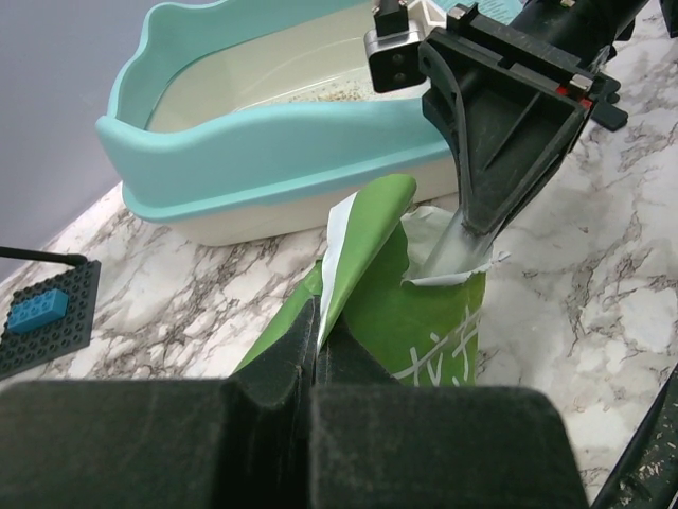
**How far is pixel column 341, row 302 from where the picture was taken?**
11.3 cm, roughly.

**Which is farther away in this picture, pixel column 15, row 355 or pixel column 194, row 107?**
The farther one is pixel column 194, row 107.

**I'm trying to figure out if pixel column 135, row 375 or pixel column 418, row 161 is closer to the camera. Which?**
The closer one is pixel column 418, row 161.

**how far away is pixel column 6, row 358 from the camera in this shot**
The depth is 49.8 cm.

**Roughly how far is pixel column 6, row 358 from pixel column 538, row 82 in the actual scene?**
Looks like 62.2 cm.

**How far do you reckon pixel column 418, row 161 is from pixel column 135, row 375?**
Best guess: 36.7 cm.

**Please report the distance between the lens and pixel column 538, row 82.**
That's 22.1 cm.

